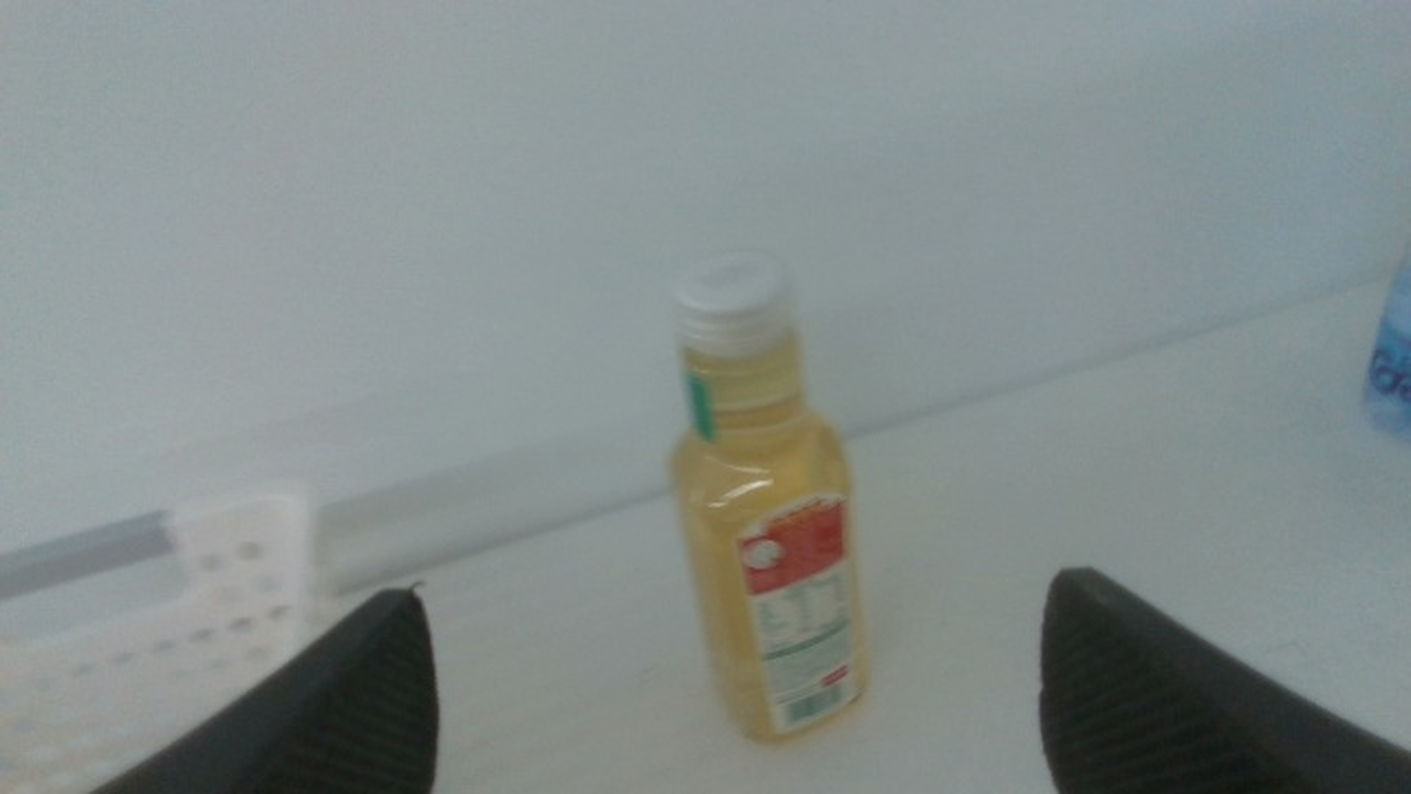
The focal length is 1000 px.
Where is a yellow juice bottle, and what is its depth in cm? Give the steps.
Location: (761, 530)
Edge pixels: (679, 516), (849, 479)
Apparent size = √((849 - 679)² + (516 - 479)²) = 174 px
True size ≈ 6.1 cm
Distance = focal length · true size / apparent size = 1000 · 6.1 / 174 = 35.1 cm
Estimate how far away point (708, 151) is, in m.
0.473
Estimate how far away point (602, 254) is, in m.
0.489
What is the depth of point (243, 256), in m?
0.442
